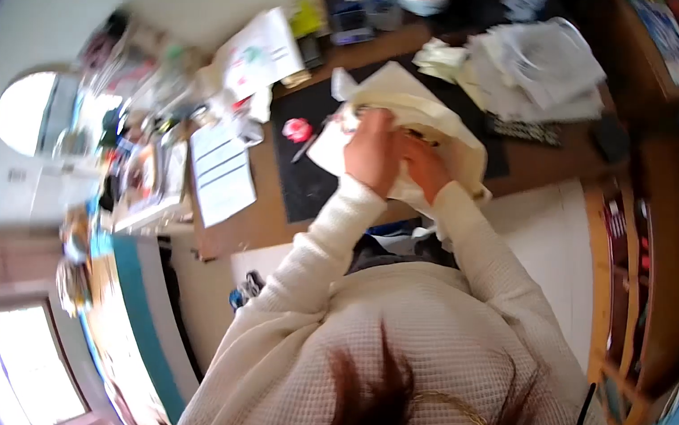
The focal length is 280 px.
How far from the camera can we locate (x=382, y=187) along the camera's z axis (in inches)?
12.55

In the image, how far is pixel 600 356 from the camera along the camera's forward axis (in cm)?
75.4

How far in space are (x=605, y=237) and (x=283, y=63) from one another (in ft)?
4.618

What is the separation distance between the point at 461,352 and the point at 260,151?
61.5 cm

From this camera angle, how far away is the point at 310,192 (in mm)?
599

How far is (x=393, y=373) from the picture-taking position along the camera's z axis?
186 mm

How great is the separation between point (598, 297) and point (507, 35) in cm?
129.9

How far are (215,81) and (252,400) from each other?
74.6 centimetres

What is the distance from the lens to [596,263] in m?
0.866

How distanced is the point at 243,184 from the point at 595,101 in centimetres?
87.9

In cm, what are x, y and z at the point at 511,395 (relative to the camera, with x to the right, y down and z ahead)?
(12.5, 14.1, 14.3)

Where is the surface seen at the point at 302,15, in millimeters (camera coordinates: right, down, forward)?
(-104, -489, 556)

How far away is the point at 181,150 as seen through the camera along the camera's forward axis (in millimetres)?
753

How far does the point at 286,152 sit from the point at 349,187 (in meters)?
0.347

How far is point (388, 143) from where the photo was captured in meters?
0.307

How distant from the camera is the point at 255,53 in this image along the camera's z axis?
1.900 feet

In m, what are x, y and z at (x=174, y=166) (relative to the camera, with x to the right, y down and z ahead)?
(-0.529, -0.140, 0.756)

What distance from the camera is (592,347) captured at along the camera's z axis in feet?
2.650
